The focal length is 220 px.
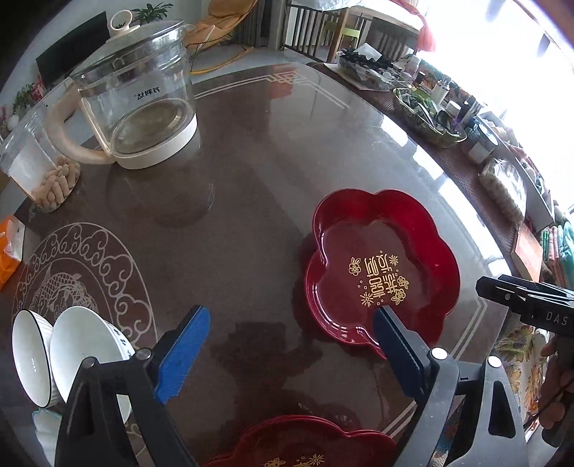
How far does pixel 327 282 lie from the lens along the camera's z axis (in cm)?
20.6

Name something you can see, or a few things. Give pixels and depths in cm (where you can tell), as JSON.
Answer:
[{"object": "glass kettle", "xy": [136, 101]}, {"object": "red flower-shaped plate", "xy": [380, 266], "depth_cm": 22.2}, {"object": "snack jar", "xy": [40, 169]}, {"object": "orange tissue pack", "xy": [7, 248]}]

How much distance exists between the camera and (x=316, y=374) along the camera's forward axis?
180 mm

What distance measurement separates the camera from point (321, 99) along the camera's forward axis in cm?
34.8

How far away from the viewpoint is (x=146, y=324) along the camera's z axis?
6.86 inches

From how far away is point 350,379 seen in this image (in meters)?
0.18

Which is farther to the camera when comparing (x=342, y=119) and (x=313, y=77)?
(x=313, y=77)

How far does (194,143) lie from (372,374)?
1.177 ft

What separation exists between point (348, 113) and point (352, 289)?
1.039 ft

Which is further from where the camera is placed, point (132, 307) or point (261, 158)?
point (261, 158)

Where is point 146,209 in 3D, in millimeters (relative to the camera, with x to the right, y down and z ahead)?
(-172, -45, 220)

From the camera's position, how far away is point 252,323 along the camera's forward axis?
0.629 feet

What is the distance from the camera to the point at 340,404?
169 mm

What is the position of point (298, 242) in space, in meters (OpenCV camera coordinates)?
(0.008, -0.005, 0.229)

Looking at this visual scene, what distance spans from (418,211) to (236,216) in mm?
205

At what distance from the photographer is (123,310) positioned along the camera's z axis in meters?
0.17

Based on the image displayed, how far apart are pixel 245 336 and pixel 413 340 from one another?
149 mm
